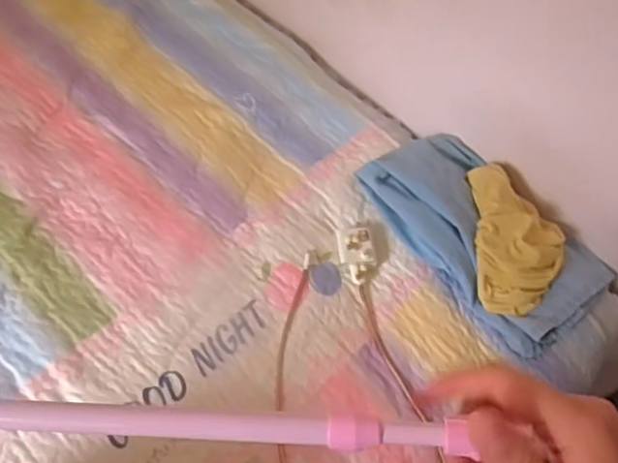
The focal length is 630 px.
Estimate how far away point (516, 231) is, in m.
0.936
